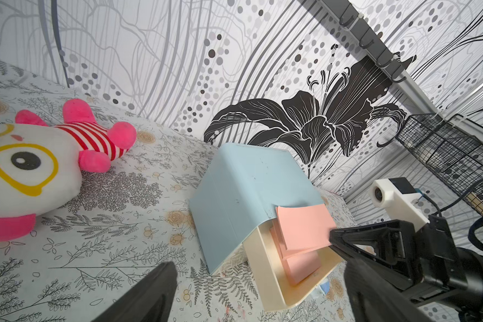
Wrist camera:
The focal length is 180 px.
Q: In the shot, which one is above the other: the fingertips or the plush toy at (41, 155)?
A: the plush toy at (41, 155)
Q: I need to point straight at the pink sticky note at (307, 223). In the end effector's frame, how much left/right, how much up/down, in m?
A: right 0.064 / down 0.082
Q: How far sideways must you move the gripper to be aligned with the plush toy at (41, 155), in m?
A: left 0.254
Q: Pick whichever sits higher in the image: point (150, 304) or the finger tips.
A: the finger tips
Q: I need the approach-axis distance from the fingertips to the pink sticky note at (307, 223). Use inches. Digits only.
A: 4.6
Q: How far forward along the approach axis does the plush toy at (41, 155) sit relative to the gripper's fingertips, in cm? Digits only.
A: 13.5
